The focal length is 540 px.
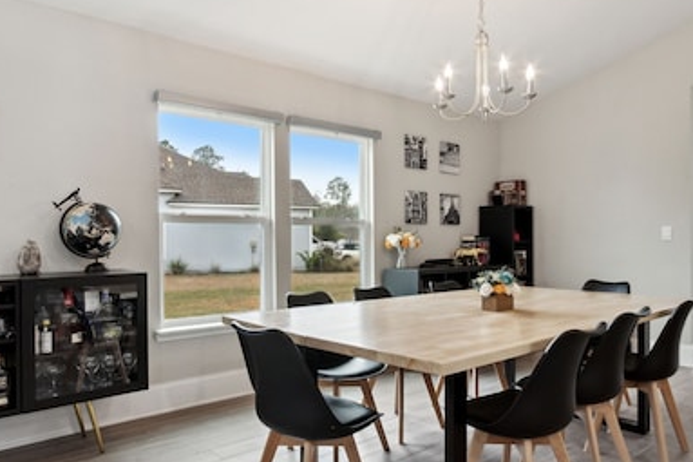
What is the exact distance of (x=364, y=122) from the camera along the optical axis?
4.80 meters

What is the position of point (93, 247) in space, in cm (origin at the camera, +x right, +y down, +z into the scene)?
(-146, 10, 313)

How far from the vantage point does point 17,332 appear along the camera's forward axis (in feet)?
9.14

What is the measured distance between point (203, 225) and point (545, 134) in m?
3.79

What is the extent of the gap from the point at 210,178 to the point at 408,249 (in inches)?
78.0

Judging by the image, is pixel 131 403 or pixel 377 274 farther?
pixel 377 274

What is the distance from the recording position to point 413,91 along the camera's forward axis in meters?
5.01

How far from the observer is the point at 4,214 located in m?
3.02

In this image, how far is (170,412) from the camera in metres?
3.57

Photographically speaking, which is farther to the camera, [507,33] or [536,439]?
[507,33]

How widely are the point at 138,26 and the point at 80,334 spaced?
1.95 metres

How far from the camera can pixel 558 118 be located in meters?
5.62

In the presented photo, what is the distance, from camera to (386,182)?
4961 millimetres

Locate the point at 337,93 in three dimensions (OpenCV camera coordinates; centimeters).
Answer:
(-7, -117, 461)

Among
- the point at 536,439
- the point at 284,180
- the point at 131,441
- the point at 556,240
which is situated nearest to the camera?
the point at 536,439

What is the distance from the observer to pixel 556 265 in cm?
571

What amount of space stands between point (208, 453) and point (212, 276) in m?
1.39

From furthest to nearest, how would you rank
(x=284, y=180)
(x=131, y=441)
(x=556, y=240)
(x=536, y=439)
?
(x=556, y=240) → (x=284, y=180) → (x=131, y=441) → (x=536, y=439)

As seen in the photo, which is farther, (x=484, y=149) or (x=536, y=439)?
(x=484, y=149)

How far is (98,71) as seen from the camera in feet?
11.0

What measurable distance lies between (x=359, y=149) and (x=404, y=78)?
0.73 meters

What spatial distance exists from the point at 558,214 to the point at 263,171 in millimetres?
3249

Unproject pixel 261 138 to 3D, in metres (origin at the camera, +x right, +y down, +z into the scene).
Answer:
(-0.66, -0.71, 4.19)
